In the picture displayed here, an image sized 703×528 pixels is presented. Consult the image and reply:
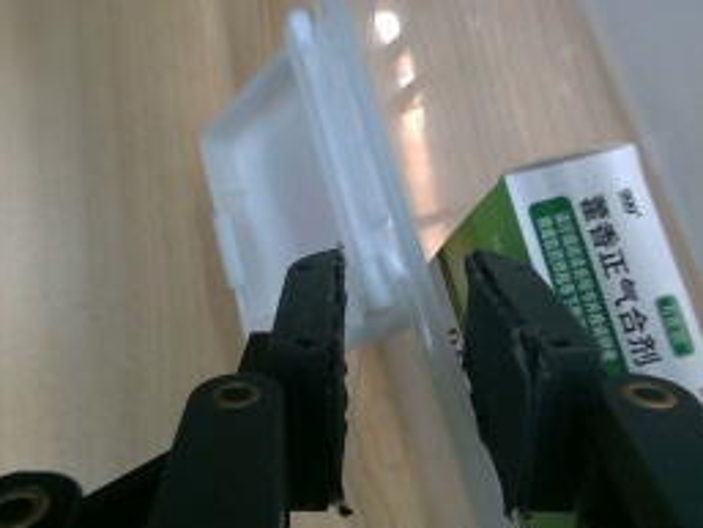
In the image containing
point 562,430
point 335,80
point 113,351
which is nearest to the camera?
point 562,430

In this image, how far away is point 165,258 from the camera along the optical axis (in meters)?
0.205

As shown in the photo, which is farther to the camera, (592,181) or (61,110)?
(61,110)

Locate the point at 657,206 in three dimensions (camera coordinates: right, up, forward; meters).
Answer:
(0.115, 0.022, 0.221)

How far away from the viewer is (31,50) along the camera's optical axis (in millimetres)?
220

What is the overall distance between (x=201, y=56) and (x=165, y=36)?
0.016 metres

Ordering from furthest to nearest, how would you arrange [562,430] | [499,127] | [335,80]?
[499,127], [335,80], [562,430]

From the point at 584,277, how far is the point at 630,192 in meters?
0.020

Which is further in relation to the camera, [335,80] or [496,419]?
[335,80]

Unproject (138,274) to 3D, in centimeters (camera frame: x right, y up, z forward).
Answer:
(-7.3, -0.4, 20.3)

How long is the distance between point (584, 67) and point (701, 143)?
0.178 feet

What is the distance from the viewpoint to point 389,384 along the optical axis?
0.200 m

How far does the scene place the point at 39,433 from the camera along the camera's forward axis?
0.189 metres

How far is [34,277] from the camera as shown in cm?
20.1

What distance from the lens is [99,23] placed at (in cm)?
22.4

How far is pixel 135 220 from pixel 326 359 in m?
0.153

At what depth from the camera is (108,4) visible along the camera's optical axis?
0.743 feet

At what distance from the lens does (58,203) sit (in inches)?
8.16

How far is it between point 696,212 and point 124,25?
0.227 m

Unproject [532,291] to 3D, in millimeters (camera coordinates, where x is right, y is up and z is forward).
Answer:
(26, -4, 85)

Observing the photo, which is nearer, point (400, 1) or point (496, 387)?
point (496, 387)

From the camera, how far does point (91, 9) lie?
0.740 ft

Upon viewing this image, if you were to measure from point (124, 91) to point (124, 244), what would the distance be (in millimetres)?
59
